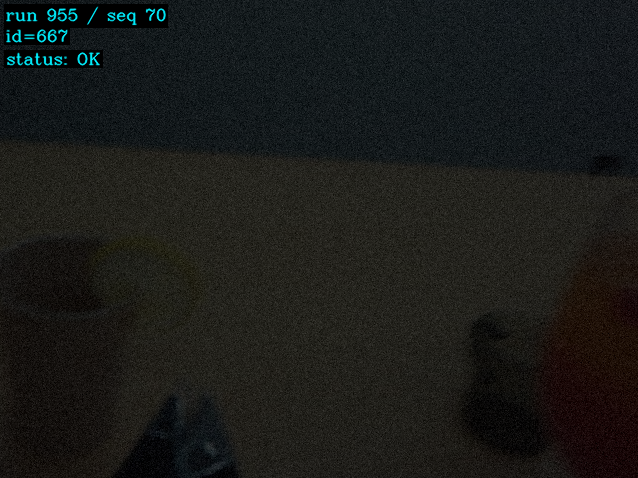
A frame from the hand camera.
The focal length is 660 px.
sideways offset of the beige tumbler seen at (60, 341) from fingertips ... left by 8 cm
